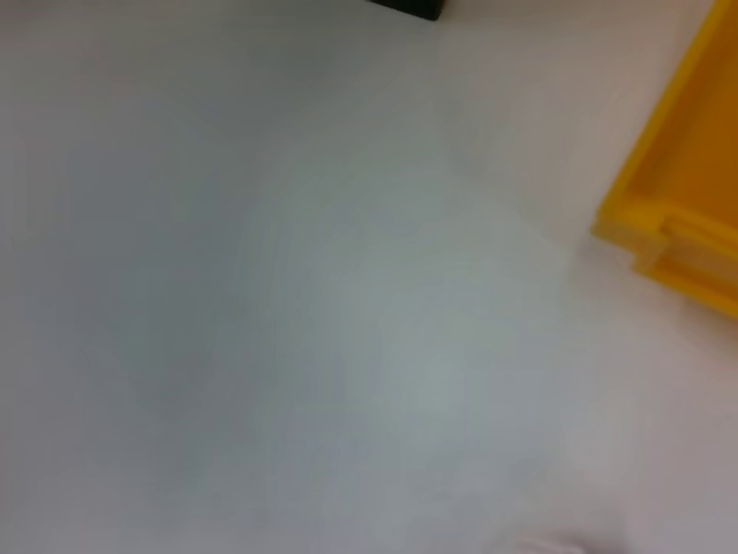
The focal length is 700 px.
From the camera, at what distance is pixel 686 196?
0.216 metres

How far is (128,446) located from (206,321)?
0.149 ft

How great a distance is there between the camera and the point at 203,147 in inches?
9.36

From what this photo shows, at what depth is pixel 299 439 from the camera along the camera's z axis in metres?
0.217

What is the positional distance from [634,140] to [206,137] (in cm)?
14.1

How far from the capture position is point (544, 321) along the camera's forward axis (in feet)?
0.709

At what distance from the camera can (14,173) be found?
0.243 m

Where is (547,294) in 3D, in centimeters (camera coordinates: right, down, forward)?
(5.3, 0.5, 21.7)

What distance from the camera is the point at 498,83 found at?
9.13 inches

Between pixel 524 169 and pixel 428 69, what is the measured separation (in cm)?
4.7

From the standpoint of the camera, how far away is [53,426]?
225 mm

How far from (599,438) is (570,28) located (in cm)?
13.3

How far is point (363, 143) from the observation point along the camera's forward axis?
0.232 meters

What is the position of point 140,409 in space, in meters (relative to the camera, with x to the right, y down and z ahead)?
(-0.075, 0.041, 0.223)

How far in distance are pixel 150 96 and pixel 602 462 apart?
0.622 feet

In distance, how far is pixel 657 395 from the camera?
0.209 meters

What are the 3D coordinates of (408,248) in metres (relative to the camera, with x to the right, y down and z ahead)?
(0.010, -0.010, 0.225)
